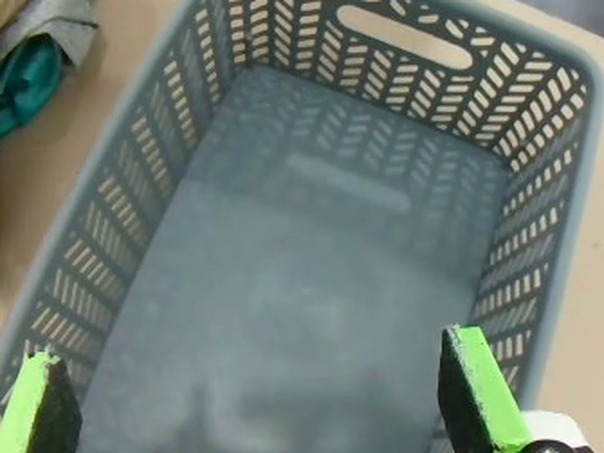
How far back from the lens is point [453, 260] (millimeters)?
Maybe 405 mm.
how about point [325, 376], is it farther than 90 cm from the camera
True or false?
False
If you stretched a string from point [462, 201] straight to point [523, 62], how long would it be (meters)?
About 0.111 m apart.
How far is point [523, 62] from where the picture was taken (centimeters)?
Somewhere near 33.8 cm.
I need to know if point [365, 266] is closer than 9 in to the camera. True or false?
False
